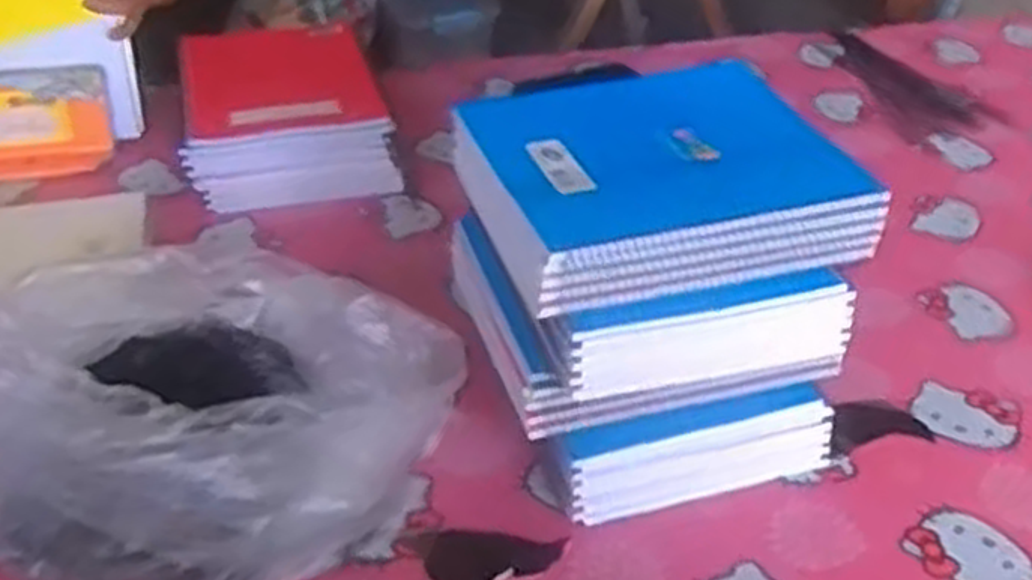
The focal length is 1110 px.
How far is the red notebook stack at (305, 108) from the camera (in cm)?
124.5
